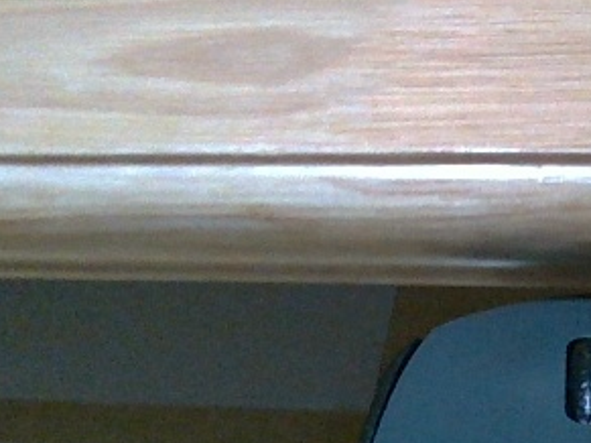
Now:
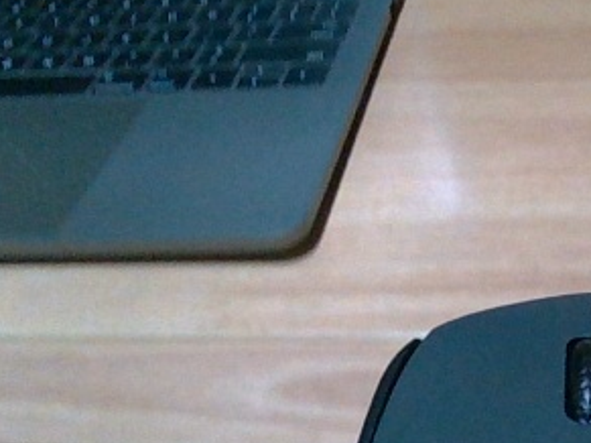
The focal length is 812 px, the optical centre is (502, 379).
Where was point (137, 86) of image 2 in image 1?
out of view
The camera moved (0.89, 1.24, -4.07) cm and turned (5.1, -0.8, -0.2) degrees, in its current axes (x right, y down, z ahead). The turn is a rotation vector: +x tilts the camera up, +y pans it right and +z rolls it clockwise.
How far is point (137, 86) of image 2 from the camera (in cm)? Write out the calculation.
Match in image 1: out of view, so can't triangulate
Depth by eye ≈ 32.9 cm
